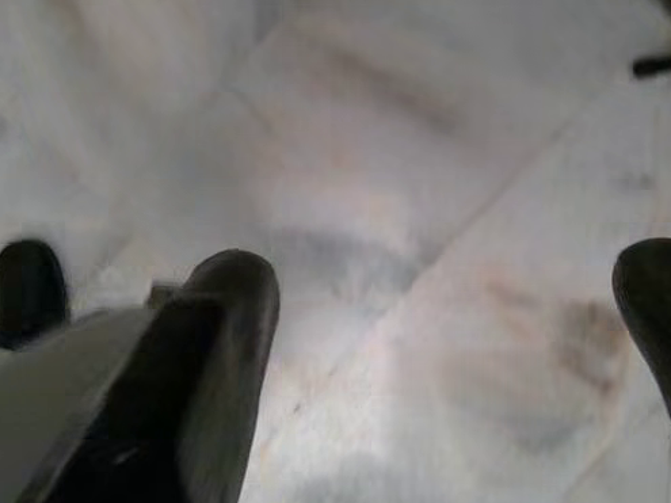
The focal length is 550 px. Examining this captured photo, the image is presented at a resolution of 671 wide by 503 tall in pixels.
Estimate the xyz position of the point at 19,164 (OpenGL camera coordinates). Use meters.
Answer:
(-0.348, 0.096, -0.624)

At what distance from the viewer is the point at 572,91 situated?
64.3 cm

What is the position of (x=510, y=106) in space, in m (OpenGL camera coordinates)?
(0.210, 0.174, -0.640)

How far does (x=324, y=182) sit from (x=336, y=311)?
0.493ft

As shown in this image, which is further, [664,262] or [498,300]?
[498,300]

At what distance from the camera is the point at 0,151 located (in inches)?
24.52

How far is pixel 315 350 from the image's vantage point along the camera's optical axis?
642 millimetres

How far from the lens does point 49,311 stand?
0.620 m

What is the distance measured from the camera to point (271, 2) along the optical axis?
2.059ft

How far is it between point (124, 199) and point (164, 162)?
0.062m

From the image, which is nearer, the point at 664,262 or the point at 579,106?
the point at 664,262

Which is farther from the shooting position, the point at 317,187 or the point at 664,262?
the point at 317,187

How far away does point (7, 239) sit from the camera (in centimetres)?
62.6

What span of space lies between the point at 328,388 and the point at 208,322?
0.592 m

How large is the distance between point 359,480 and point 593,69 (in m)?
0.567

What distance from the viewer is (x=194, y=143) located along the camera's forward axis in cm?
63.0

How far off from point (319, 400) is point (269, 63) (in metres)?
0.394

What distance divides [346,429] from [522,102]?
0.440m

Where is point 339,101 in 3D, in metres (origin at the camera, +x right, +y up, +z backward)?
(0.005, 0.175, -0.633)

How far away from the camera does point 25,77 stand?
0.621 m

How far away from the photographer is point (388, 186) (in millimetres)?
639
